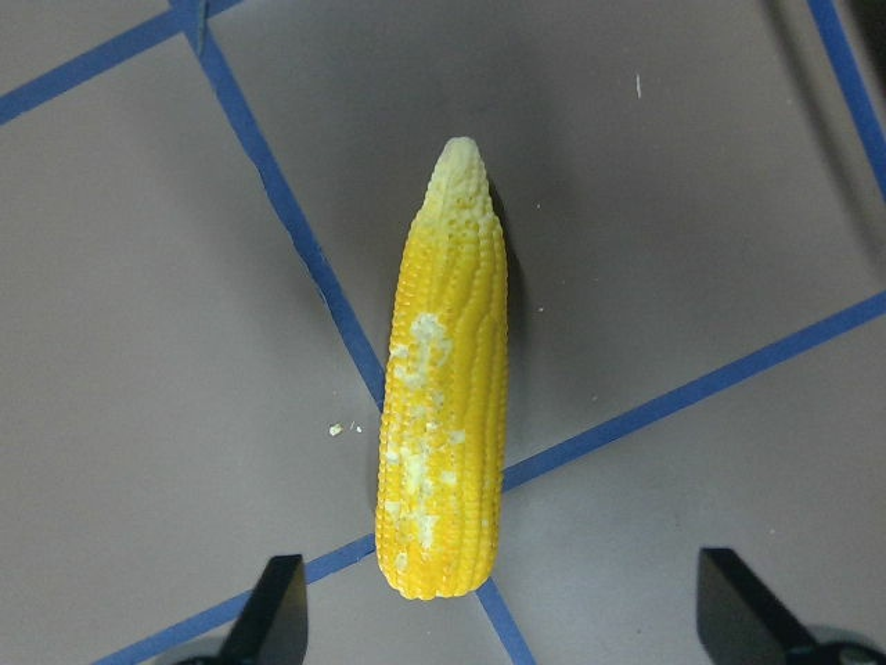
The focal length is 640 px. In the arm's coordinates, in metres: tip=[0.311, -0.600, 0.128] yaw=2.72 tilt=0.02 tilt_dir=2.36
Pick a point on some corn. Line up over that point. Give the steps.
Corn: at (440, 450)
Where the gripper would land: (475, 457)
Offset right in the image ≈ -0.014 m
Offset up in the image ≈ 0.004 m
Image right, in the arm's axes = (cos(yaw), sin(yaw)) = (cos(2.72), sin(2.72)) = (-0.912, 0.409)
Image up, in the arm's axes = (-sin(yaw), cos(yaw)) = (-0.409, -0.912)
Move = offset right × image right + offset up × image up = -0.014 × (-0.912, 0.409) + 0.004 × (-0.409, -0.912) = (0.011, -0.009) m
New position = tip + move = (0.311, -0.600) + (0.011, -0.009) = (0.322, -0.609) m
Distance to move = √(0.011² + (-0.009)²) = 0.014 m
Lined up before moving (within 0.02 m)? 0.014 < 0.02, so yes
